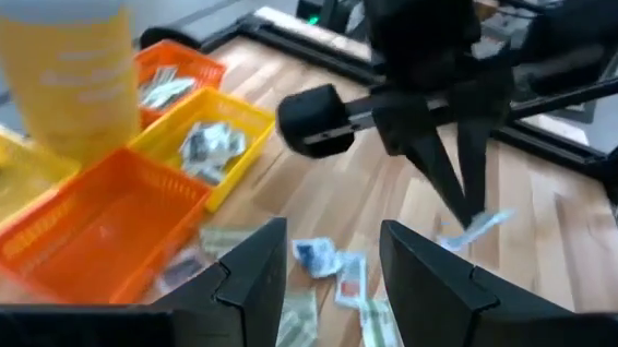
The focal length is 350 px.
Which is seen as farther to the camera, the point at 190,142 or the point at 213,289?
the point at 190,142

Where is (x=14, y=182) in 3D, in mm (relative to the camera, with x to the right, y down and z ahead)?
(-307, 10, 360)

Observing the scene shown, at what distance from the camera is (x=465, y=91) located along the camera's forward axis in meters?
0.185

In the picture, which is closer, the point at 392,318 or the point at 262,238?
the point at 262,238

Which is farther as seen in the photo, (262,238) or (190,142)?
(190,142)

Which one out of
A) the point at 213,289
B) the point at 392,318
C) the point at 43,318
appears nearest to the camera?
the point at 43,318

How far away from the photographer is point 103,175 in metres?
0.344

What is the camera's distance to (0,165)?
0.356m

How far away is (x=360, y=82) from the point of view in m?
0.688

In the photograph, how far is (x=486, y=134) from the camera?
0.185 metres

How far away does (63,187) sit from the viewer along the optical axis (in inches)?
12.12

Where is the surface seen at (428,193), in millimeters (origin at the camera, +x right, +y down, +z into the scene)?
(168, 29, 500)

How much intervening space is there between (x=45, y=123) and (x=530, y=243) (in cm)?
57.3

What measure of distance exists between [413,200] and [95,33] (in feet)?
1.319

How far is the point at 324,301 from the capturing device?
348mm

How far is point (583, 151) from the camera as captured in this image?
64.2cm

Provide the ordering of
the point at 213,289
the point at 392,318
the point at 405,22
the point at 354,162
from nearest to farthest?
1. the point at 213,289
2. the point at 405,22
3. the point at 392,318
4. the point at 354,162

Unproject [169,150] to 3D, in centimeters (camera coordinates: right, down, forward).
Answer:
(-17.0, -2.9, 42.9)

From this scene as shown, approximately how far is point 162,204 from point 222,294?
1.134 feet

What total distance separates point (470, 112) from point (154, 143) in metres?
0.337

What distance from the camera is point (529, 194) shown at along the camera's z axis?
55.0 centimetres

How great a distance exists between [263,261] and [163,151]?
383 mm

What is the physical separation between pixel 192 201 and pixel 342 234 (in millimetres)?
173
